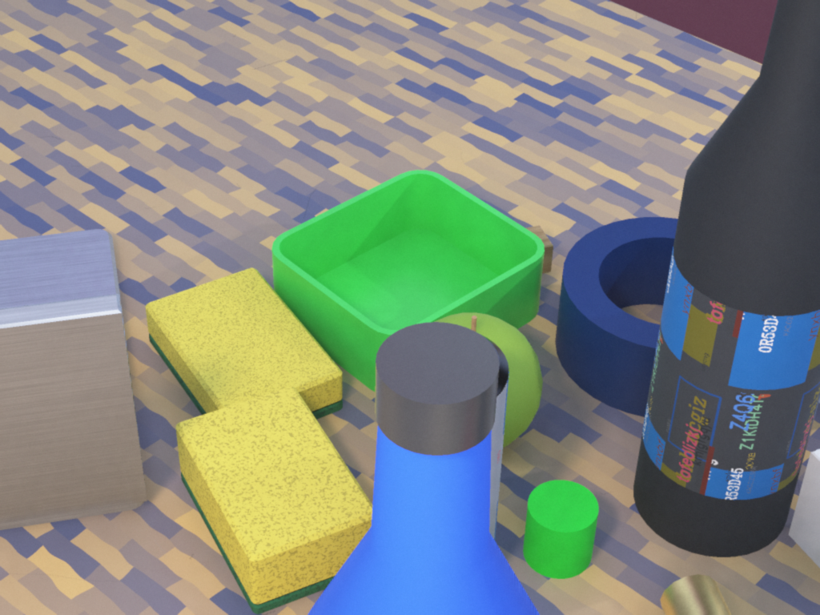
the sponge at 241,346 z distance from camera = 77.9cm
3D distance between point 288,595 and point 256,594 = 1.8cm
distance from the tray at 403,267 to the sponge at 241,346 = 13.3cm
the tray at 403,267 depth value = 87.2cm
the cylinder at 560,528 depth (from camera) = 67.9cm
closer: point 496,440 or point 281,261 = point 496,440
